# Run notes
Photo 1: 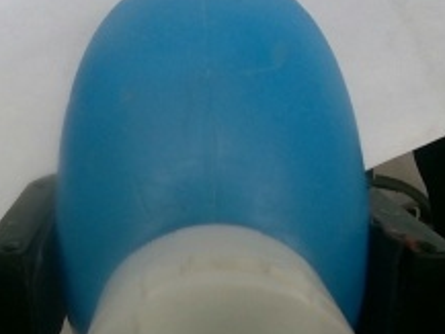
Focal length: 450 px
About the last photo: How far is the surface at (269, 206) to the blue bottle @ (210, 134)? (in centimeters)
Approximately 1.7 centimetres
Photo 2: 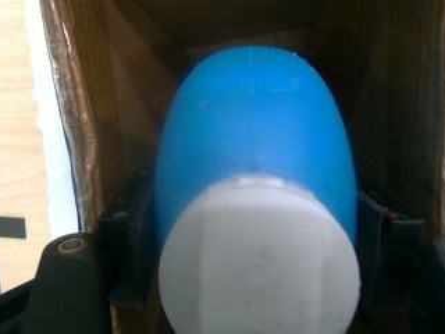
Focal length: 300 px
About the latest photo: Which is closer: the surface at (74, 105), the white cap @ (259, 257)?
The white cap @ (259, 257)
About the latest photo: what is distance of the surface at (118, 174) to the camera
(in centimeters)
Approximately 8.2 centimetres
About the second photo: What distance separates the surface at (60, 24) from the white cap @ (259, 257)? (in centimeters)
Approximately 7.5 centimetres
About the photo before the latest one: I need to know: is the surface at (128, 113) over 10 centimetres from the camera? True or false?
False
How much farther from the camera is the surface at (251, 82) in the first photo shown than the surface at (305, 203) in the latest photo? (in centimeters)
2.8 centimetres
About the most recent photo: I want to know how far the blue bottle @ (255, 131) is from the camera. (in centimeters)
Approximately 7.5 centimetres
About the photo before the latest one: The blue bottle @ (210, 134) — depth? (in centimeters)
Approximately 8.3 centimetres
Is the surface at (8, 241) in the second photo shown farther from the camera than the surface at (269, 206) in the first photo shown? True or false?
True
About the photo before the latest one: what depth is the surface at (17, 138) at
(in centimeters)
Approximately 19.4 centimetres
